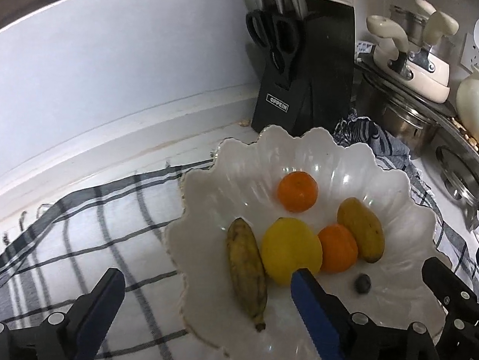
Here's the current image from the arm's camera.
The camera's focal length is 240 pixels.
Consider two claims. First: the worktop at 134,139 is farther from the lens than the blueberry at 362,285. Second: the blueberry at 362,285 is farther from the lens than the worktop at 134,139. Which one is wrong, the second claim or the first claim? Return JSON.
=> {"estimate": "the second claim"}
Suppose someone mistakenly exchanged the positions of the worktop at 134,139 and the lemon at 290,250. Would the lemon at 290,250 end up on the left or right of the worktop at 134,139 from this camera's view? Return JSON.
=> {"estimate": "left"}
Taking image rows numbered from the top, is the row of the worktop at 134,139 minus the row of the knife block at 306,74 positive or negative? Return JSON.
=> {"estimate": "positive"}
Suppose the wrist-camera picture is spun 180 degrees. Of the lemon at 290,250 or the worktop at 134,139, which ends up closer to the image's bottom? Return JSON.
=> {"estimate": "the worktop"}
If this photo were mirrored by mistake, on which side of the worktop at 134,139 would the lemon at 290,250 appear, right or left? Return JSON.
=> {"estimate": "left"}
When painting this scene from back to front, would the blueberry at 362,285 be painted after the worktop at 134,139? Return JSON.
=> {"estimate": "yes"}
